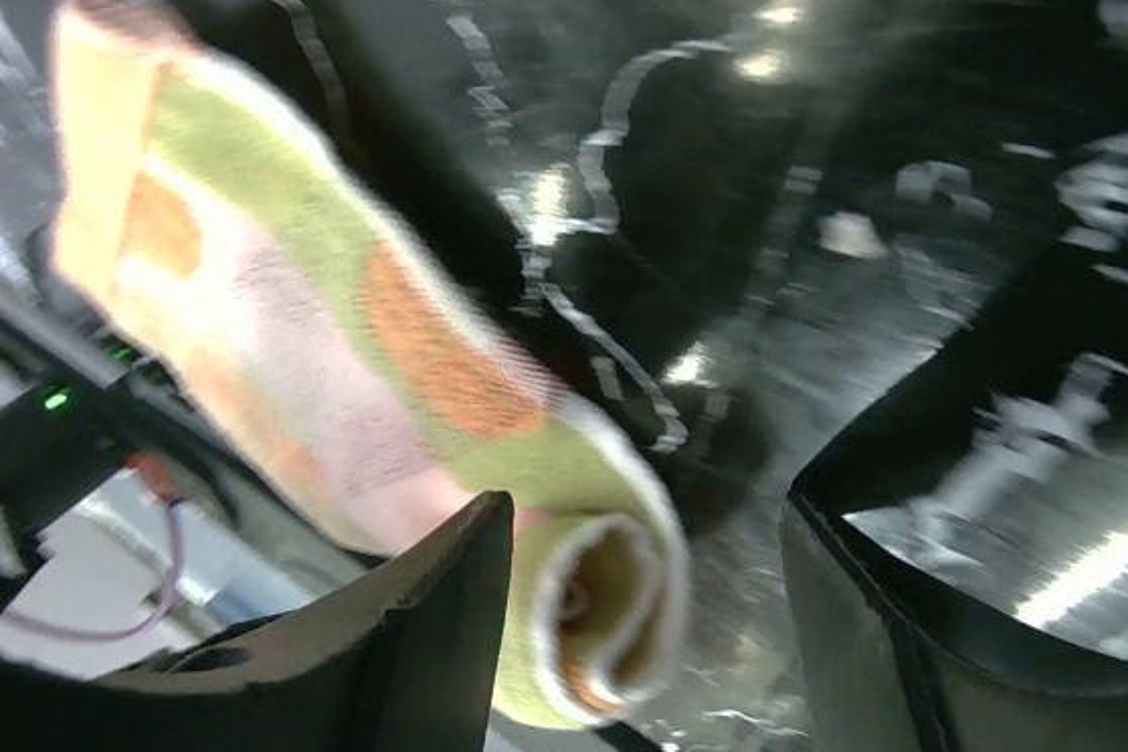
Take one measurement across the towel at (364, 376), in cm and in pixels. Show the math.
Real span ≈ 18.2 cm
Endpoints: (53, 65), (666, 678)
Span in pixels = √((666 − 53)² + (678 − 65)²) = 867 px
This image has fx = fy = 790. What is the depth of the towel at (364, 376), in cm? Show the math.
Depth = focal length × real span ÷ span in pixels = 790 × 18.2 ÷ 867 = 16.6 cm
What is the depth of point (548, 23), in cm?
10.6
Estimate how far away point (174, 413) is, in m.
0.38
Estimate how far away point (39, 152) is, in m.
0.24
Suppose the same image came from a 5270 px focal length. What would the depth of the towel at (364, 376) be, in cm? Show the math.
Depth = focal length × real span ÷ span in pixels = 5270 × 18.2 ÷ 867 = 110.6 cm
